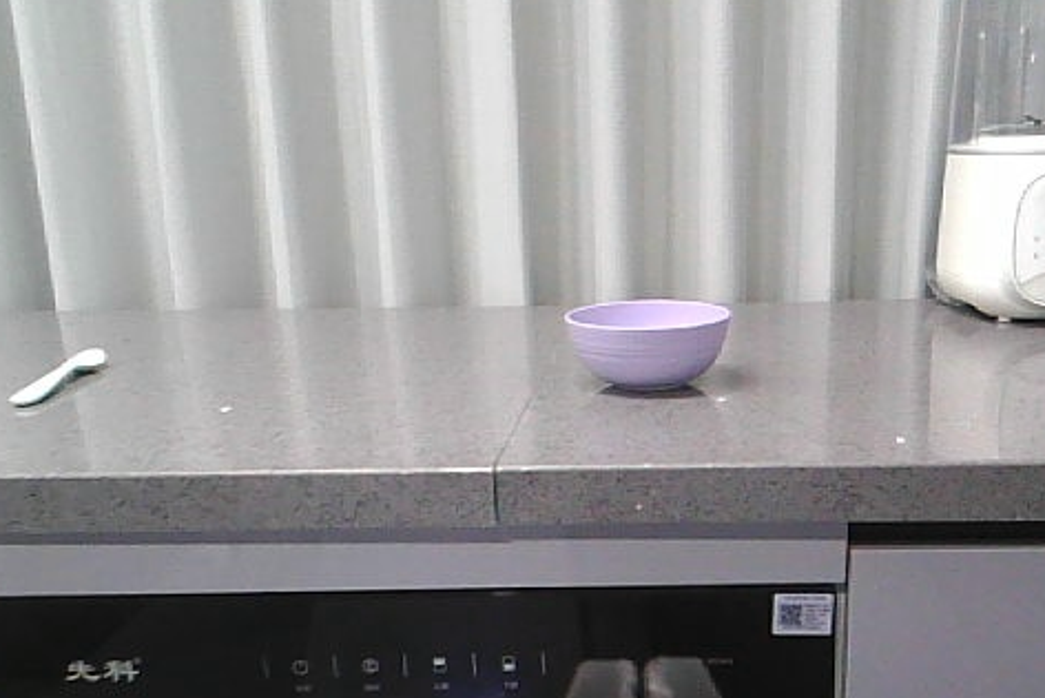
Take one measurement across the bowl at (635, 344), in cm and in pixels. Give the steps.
True size ≈ 11.6 cm
Opposite edges: (574, 344), (722, 344)
Apparent size = 722 − 574 = 148 px
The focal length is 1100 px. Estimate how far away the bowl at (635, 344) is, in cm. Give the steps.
Distance from the camera = focal length × true size / apparent size = 1100 × 11.6 / 148 = 86.2 cm
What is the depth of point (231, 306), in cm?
135.4
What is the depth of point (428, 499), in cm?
69.9
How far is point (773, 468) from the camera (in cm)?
69.0
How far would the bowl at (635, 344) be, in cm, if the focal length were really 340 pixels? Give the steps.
Distance from the camera = focal length × true size / apparent size = 340 × 11.6 / 148 = 26.6 cm
